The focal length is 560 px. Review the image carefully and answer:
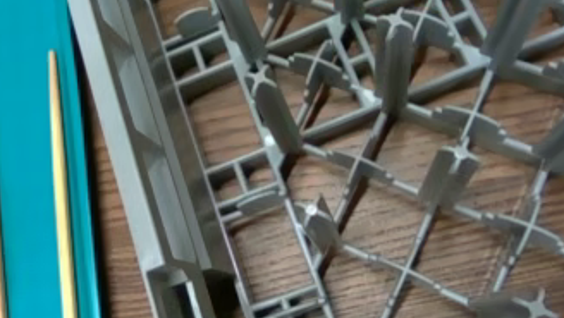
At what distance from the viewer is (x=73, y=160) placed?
305mm

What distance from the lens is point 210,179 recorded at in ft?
0.936

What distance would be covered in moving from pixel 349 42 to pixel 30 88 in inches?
7.57

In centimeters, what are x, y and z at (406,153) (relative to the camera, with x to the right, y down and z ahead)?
(6.0, -0.2, 28.1)

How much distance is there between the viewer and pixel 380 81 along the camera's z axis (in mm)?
255

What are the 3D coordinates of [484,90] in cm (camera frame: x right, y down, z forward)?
(9.4, -3.2, 27.5)

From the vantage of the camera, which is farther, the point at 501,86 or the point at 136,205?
the point at 501,86

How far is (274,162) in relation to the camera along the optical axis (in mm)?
280

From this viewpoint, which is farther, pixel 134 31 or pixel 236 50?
pixel 236 50

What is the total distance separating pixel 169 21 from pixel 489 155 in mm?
189

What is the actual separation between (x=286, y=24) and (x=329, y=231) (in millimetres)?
121

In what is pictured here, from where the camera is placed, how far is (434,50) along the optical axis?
11.64 inches

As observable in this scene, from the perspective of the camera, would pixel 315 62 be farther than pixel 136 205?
Yes

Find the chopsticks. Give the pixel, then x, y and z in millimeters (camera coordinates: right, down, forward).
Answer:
(62, 229), at (-120, 39, 293)

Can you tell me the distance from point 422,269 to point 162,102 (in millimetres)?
145

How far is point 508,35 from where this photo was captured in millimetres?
246

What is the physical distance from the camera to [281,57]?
296 mm

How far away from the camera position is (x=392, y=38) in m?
0.207
